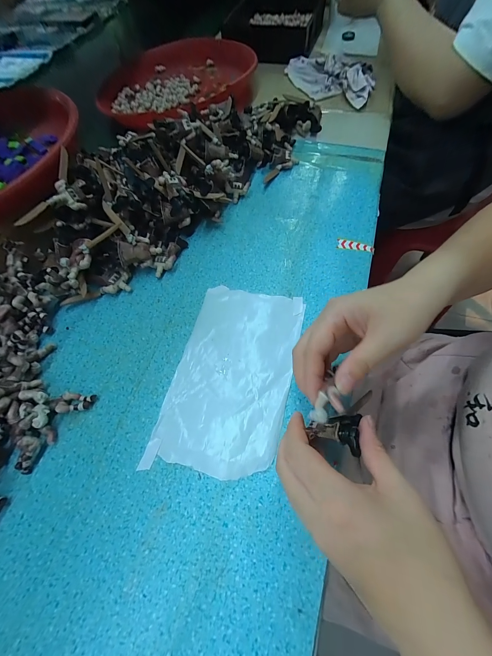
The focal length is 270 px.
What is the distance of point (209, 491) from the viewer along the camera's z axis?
0.233m

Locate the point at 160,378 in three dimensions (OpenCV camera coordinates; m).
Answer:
(-0.091, 0.054, 0.282)

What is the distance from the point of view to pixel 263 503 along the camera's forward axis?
0.747 feet

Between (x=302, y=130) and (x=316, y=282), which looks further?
(x=302, y=130)

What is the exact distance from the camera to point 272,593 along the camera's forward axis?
0.202 meters

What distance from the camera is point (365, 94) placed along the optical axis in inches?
19.24

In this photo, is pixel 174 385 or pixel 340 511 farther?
pixel 174 385

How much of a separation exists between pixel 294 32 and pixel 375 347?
680 mm

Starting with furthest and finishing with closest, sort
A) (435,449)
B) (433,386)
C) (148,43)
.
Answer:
1. (148,43)
2. (433,386)
3. (435,449)

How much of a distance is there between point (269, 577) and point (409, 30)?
0.988m

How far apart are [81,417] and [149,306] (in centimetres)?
13.7

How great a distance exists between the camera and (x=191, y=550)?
215 millimetres

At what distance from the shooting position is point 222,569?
209 millimetres

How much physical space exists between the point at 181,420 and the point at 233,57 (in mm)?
674

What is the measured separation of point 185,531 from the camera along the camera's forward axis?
0.727 ft

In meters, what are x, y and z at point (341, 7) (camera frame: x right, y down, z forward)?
(0.165, -0.558, 0.461)

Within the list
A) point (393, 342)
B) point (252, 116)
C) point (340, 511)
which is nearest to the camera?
point (340, 511)

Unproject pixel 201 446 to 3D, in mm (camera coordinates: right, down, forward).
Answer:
(-42, 111, 249)

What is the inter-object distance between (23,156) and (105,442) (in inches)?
14.92

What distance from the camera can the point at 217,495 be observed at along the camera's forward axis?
9.08 inches

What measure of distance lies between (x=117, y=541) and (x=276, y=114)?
57.5 cm

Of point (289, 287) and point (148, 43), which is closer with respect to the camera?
point (289, 287)

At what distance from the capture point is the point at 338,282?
0.323 m
